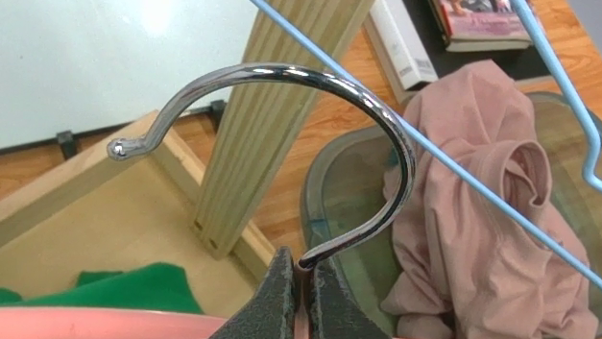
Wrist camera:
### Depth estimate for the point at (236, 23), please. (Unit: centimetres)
About 62.3 centimeters from the camera.

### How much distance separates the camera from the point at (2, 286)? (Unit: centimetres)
Somewhere near 52.3 centimeters.

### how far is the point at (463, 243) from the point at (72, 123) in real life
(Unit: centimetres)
Around 36.3 centimeters.

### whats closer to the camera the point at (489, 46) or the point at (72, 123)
The point at (72, 123), by the look of it.

